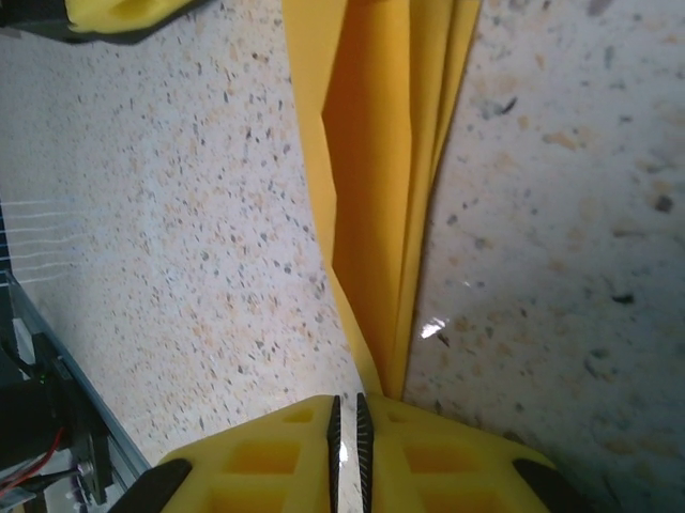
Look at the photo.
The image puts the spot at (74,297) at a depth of 29.9 centimeters.
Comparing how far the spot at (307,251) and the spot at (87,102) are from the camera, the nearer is the spot at (307,251).
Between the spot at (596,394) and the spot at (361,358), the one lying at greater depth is the spot at (361,358).
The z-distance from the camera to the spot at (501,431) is 7.4 centimeters.
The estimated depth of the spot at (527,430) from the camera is 7.0 centimeters.
